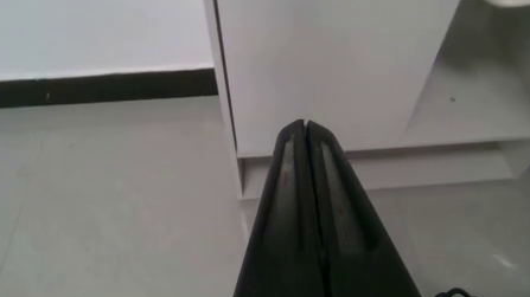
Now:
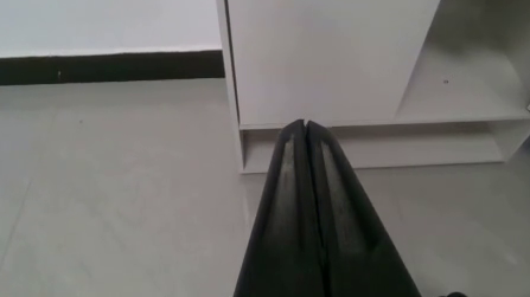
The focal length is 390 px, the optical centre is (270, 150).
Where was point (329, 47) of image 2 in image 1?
[330, 75]
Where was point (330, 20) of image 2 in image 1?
[331, 48]
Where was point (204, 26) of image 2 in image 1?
[196, 44]
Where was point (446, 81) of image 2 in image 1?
[452, 99]
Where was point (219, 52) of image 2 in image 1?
[213, 67]
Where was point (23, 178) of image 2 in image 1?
[11, 209]
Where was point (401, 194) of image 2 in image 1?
[407, 218]
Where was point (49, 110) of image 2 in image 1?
[38, 135]
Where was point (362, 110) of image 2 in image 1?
[366, 135]
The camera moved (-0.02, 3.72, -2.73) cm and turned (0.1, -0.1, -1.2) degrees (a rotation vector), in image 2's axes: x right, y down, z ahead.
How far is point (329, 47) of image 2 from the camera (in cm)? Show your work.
Same point in image 1: (330, 75)
Lens distortion: small
With the camera's turn undone = (330, 75) rotated by (-0.1, 0.1, 1.2) degrees = (332, 77)
Parallax in y = 77 - 47 = 30 px
Pixels from centre = 77 - 150 = -73 px
Depth = (focal length * move down - pixels from centre * move ahead) / parallax = (390 * 3.72 - (-73) * (-2.73)) / 30 = (1450.8 - 199.29) / 30 = 1251.51 / 30 = 41.7 cm
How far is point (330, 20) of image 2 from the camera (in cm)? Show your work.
Same point in image 1: (331, 48)
Lens distortion: small
With the camera's turn undone = (331, 48) rotated by (-0.1, 0.1, 1.2) degrees = (334, 50)
Parallax in y = 50 - 20 = 30 px
Pixels from centre = 50 - 150 = -100 px
Depth = (focal length * move down - pixels from centre * move ahead) / parallax = (390 * 3.72 - (-100) * (-2.73)) / 30 = (1450.8 - 273) / 30 = 1177.8 / 30 = 39.3 cm
